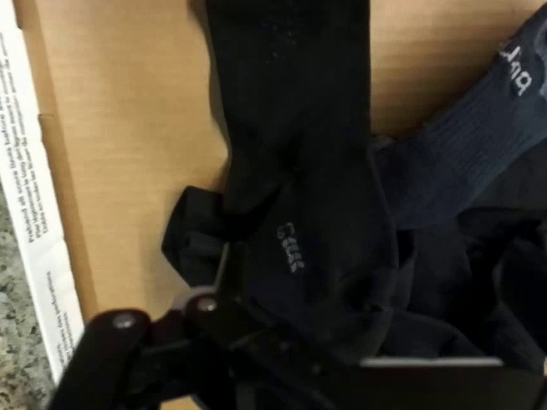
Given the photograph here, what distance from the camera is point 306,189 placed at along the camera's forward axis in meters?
0.234

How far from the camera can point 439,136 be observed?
222mm

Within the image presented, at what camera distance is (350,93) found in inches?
9.18

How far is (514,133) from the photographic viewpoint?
0.730 ft

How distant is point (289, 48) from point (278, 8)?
0.019 meters

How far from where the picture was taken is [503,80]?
21.2cm

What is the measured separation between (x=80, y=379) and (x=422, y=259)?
8.50 inches

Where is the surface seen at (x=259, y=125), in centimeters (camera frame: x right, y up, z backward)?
(-0.7, 4.2, -24.8)

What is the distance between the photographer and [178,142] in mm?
262

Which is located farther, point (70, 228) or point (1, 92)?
point (70, 228)

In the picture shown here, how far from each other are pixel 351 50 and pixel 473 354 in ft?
0.592

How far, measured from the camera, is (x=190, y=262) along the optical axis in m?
0.261

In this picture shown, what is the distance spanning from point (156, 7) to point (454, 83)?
0.157 metres

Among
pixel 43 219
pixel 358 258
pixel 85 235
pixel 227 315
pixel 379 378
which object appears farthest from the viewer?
pixel 85 235

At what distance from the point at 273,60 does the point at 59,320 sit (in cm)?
19.3

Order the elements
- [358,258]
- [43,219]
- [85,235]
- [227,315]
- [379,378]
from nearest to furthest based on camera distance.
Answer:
[379,378] → [227,315] → [358,258] → [43,219] → [85,235]

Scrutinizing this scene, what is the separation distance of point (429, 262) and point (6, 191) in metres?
0.228

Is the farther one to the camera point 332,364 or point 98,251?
point 98,251

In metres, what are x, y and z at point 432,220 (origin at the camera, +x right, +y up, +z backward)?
(0.084, -0.008, -0.243)

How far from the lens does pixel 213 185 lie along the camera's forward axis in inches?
10.63

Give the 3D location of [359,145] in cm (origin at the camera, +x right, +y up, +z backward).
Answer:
(4.2, 2.9, -22.8)

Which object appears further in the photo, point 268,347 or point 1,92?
point 1,92

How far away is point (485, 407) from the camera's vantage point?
8.3cm
